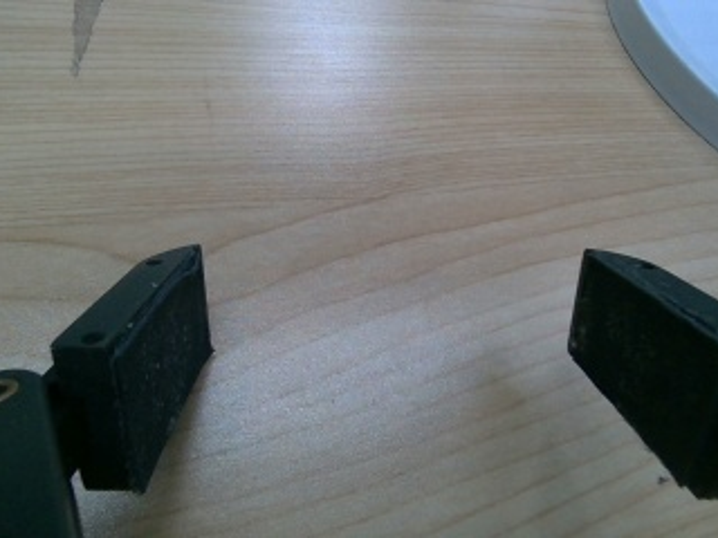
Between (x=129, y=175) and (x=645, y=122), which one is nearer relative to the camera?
(x=129, y=175)

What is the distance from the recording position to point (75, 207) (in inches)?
4.46

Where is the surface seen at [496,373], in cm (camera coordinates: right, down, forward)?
(3.1, 2.4, 11.1)

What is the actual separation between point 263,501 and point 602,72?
0.177 metres

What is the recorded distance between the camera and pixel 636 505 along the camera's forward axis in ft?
0.333

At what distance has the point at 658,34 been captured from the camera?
17.4cm

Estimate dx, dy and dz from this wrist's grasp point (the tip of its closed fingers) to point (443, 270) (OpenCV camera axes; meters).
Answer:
(0.015, -0.002, 0.011)

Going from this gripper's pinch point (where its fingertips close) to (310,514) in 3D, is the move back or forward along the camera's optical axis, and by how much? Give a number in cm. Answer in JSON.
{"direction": "back", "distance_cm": 2.2}

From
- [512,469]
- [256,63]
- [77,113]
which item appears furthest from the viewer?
[256,63]

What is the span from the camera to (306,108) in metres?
0.142

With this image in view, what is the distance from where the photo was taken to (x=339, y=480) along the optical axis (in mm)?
94

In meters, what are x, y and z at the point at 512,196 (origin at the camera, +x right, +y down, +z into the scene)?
(0.043, -0.021, 0.139)

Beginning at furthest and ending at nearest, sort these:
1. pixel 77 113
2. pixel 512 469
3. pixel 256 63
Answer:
pixel 256 63
pixel 77 113
pixel 512 469

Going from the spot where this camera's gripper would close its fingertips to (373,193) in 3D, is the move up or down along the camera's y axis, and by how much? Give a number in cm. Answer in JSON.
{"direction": "up", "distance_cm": 2.2}

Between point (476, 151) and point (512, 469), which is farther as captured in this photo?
point (476, 151)

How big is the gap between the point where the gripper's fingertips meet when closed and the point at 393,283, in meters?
0.007

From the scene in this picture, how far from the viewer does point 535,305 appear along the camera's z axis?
12.2 centimetres

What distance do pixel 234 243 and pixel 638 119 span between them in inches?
5.54

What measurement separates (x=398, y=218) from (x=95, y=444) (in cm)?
8.7

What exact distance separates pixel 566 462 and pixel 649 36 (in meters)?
0.156

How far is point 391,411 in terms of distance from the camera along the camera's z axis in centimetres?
10.2

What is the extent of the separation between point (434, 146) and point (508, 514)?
97mm

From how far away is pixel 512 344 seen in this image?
0.379 feet

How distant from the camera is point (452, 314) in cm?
11.7

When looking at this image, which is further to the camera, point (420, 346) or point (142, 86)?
point (142, 86)

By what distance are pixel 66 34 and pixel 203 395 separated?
0.118 meters

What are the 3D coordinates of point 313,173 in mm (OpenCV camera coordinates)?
(-12, -26, 130)
